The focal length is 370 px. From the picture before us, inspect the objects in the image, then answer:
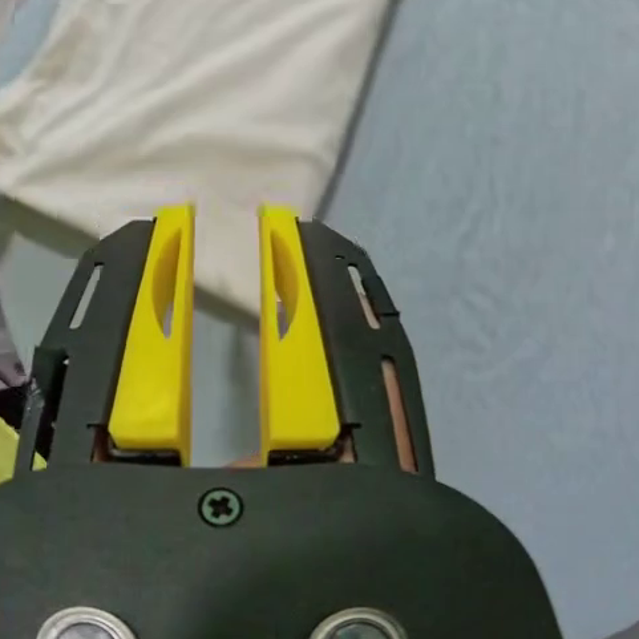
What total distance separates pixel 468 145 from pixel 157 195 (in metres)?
0.255

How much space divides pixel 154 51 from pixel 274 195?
7.77 inches

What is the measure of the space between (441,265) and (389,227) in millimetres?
47

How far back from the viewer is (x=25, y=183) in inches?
10.48

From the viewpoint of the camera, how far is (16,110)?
264 millimetres

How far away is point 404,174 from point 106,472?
10.53 inches

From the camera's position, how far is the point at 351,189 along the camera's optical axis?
0.268 m

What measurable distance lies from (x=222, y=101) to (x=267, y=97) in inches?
1.57

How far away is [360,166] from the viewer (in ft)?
0.871

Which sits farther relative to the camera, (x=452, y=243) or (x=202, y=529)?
(x=452, y=243)

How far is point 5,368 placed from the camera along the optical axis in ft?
4.743

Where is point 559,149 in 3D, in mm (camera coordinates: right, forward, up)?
(198, 247, 117)

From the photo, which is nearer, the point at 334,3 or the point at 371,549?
the point at 371,549

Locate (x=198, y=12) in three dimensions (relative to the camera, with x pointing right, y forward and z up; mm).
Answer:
(-103, 259, 289)

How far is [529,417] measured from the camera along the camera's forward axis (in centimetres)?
27.2

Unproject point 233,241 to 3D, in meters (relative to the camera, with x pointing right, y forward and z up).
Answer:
(-0.066, 0.278, 0.060)

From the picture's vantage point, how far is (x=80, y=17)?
0.260 m

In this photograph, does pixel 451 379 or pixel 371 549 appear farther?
pixel 451 379

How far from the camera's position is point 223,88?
0.870 ft

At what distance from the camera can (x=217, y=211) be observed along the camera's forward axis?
276 millimetres

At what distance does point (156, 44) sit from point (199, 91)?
0.082 metres
